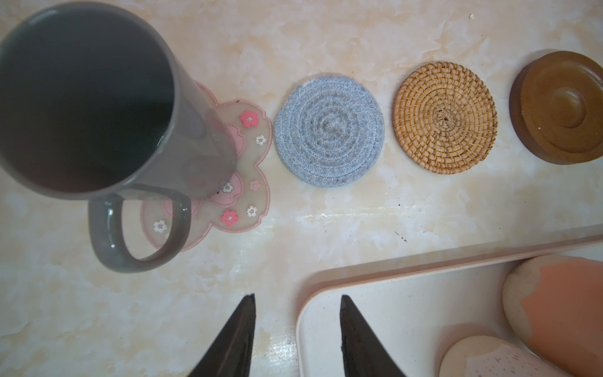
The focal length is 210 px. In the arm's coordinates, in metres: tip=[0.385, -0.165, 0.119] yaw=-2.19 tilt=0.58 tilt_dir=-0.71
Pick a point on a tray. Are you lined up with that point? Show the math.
Tray: pixel (391, 270)
Where the gripper would land: (291, 255)
Error right in the image: about 0.096 m
Error up in the image: about -0.015 m
Image right, in the arm's axes = (cos(yaw), sin(yaw)) = (cos(-2.19), sin(-2.19)) = (-0.580, -0.814)
Image up, in the arm's axes = (-sin(yaw), cos(yaw)) = (0.814, -0.580)
Move = error right * image right + error up * image up = 0.096 * (-0.580, -0.814) + (-0.015) * (0.814, -0.580) = (-0.068, -0.069) m
New position = tip + move = (0.385, -0.165) + (-0.068, -0.069) = (0.317, -0.234) m
Length of the move = sqrt((-0.068)^2 + (-0.069)^2) = 0.097 m
Lined up (within 0.02 m)? 0.097 >= 0.02, so no
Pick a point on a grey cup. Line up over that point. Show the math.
Grey cup: pixel (87, 98)
Where the gripper would land: (291, 255)
Error right in the image: about -0.122 m
Error up in the image: about 0.100 m
Image right, in the arm's axes = (cos(yaw), sin(yaw)) = (cos(-2.19), sin(-2.19)) = (-0.580, -0.814)
Image up, in the arm's axes = (-sin(yaw), cos(yaw)) = (0.814, -0.580)
Move = error right * image right + error up * image up = -0.122 * (-0.580, -0.814) + 0.100 * (0.814, -0.580) = (0.152, 0.041) m
New position = tip + move = (0.385, -0.165) + (0.152, 0.041) = (0.537, -0.124) m
Length of the move = sqrt(0.152^2 + 0.041^2) = 0.157 m
Lined up to begin with (within 0.02 m)? 0.157 >= 0.02, so no
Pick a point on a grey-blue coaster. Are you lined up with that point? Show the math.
Grey-blue coaster: pixel (328, 130)
Where the gripper would land: (291, 255)
Error right in the image: about 0.035 m
Error up in the image: about 0.112 m
Image right, in the arm's axes = (cos(yaw), sin(yaw)) = (cos(-2.19), sin(-2.19)) = (-0.580, -0.814)
Image up, in the arm's axes = (-sin(yaw), cos(yaw)) = (0.814, -0.580)
Move = error right * image right + error up * image up = 0.035 * (-0.580, -0.814) + 0.112 * (0.814, -0.580) = (0.071, -0.093) m
New position = tip + move = (0.385, -0.165) + (0.071, -0.093) = (0.456, -0.258) m
Length of the move = sqrt(0.071^2 + (-0.093)^2) = 0.117 m
Lined up (within 0.02 m)? 0.117 >= 0.02, so no
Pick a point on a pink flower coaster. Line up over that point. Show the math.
Pink flower coaster: pixel (247, 163)
Where the gripper would land: (291, 255)
Error right in the image: about -0.044 m
Error up in the image: about 0.082 m
Image right, in the arm's axes = (cos(yaw), sin(yaw)) = (cos(-2.19), sin(-2.19)) = (-0.580, -0.814)
Image up, in the arm's axes = (-sin(yaw), cos(yaw)) = (0.814, -0.580)
Move = error right * image right + error up * image up = -0.044 * (-0.580, -0.814) + 0.082 * (0.814, -0.580) = (0.092, -0.012) m
New position = tip + move = (0.385, -0.165) + (0.092, -0.012) = (0.477, -0.177) m
Length of the move = sqrt(0.092^2 + (-0.012)^2) = 0.093 m
Lined up to begin with (within 0.02 m)? 0.093 >= 0.02, so no
